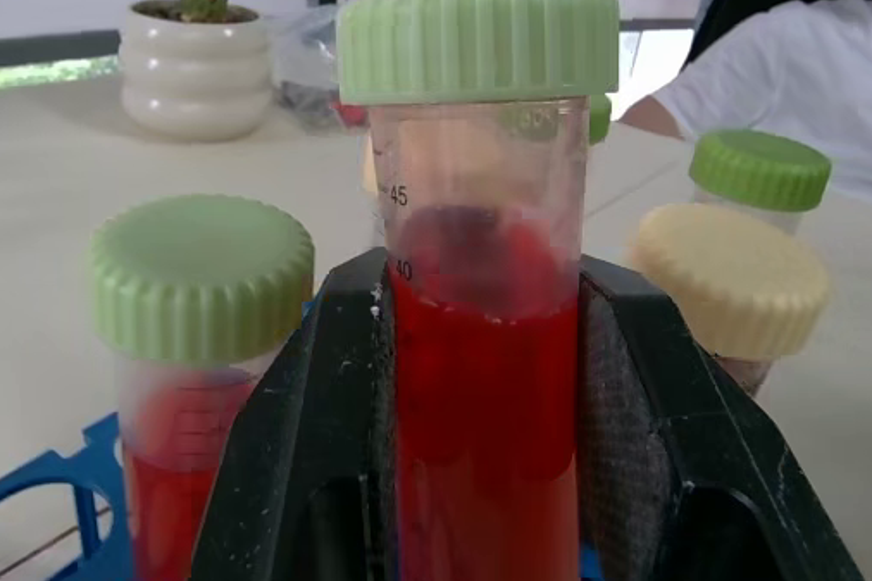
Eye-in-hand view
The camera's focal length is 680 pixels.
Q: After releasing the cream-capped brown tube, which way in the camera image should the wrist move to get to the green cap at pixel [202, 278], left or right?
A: left
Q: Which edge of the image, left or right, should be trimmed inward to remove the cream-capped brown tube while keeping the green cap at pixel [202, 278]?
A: right
